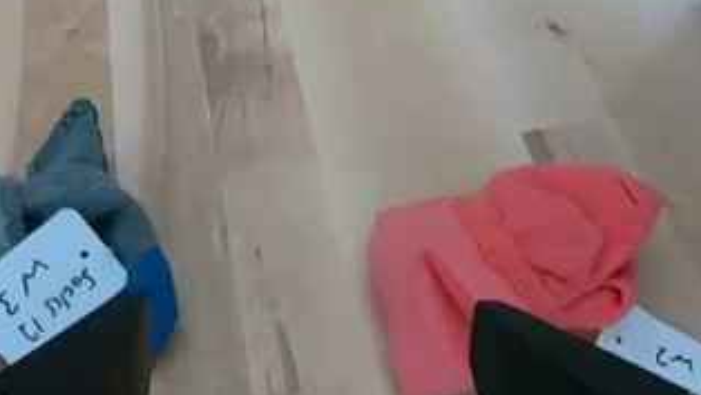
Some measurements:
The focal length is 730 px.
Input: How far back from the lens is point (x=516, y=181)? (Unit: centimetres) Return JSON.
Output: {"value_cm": 27.9}
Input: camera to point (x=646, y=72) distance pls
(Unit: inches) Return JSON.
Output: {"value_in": 14.1}
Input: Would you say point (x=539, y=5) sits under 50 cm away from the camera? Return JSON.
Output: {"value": true}
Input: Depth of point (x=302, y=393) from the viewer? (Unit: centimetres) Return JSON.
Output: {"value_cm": 26.1}
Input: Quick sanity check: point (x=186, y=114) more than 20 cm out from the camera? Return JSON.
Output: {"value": true}
